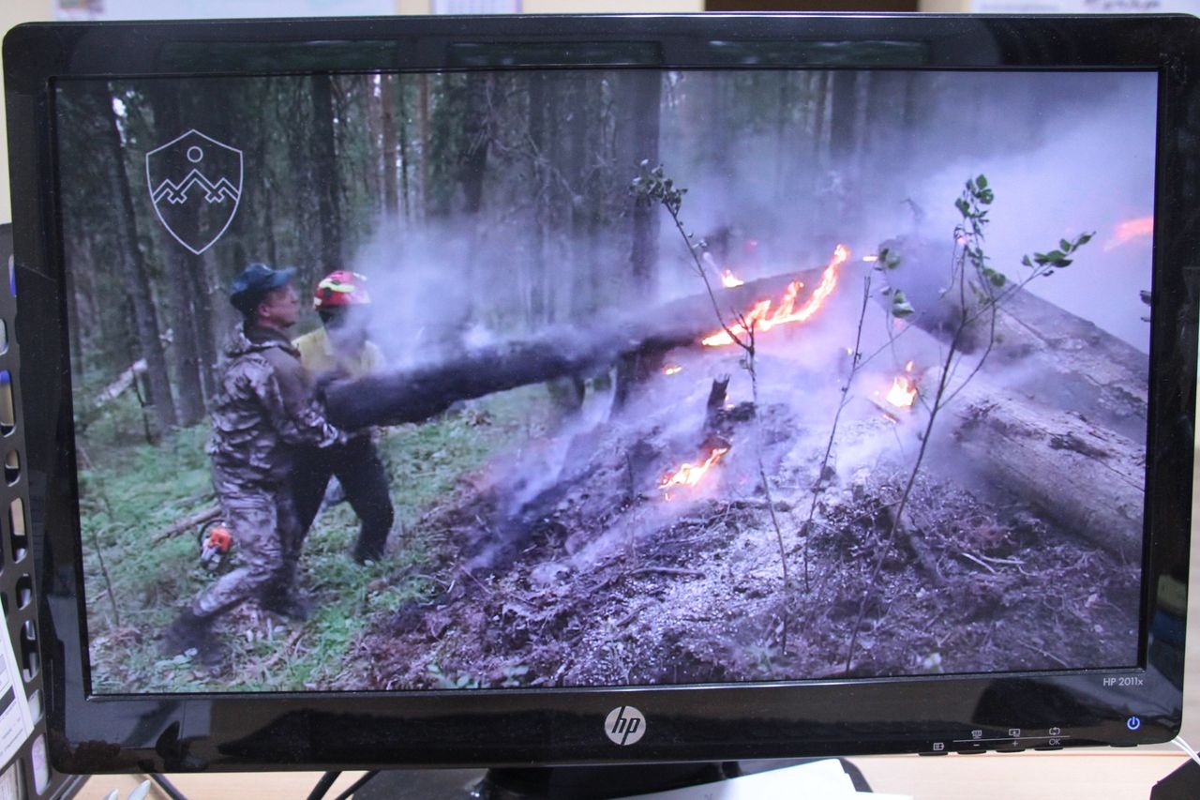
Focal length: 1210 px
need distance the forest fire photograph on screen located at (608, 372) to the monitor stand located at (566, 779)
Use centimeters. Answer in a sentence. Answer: The distance separating the forest fire photograph on screen located at (608, 372) and the monitor stand located at (566, 779) is roughly 19.8 cm.
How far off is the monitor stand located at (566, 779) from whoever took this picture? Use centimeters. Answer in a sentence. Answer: The estimated depth of the monitor stand located at (566, 779) from the camera is 55.4 cm.
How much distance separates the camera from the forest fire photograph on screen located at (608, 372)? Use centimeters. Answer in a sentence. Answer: The camera sees the forest fire photograph on screen located at (608, 372) at a depth of 48.4 cm.
